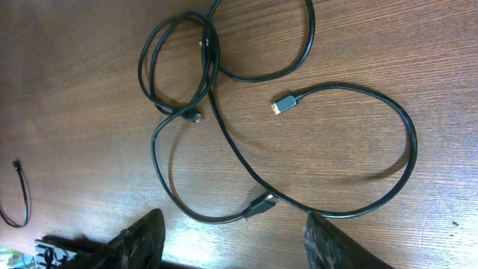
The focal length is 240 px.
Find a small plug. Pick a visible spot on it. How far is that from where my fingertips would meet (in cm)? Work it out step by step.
Where the fingertips would meet: at (236, 223), depth ~ 9.5 cm
Small plug: at (287, 101), depth ~ 26.4 cm
Ahead = object depth - fingertip depth = 26.4 - 9.5 = 16.9 cm
Right of the fingertips ~ 5.6 cm
Down from the fingertips ~ -7.0 cm
Straight-line distance = sqrt(ahead**2 + right**2 + down**2) = sqrt(16.9**2 + 5.6**2 + (-7.0)**2) = 19.1 cm
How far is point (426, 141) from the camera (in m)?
0.214
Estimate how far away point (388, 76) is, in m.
0.225
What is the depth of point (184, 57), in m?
0.336
